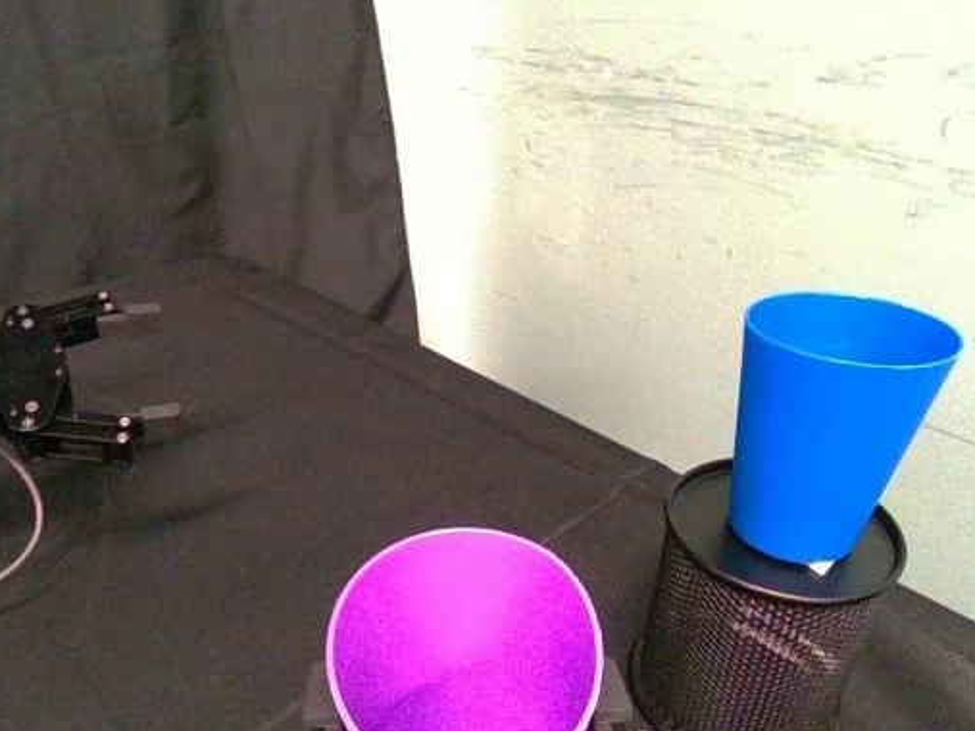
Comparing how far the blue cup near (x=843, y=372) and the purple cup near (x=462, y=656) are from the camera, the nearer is the purple cup.
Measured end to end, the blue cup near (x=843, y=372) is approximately 3.6 in.
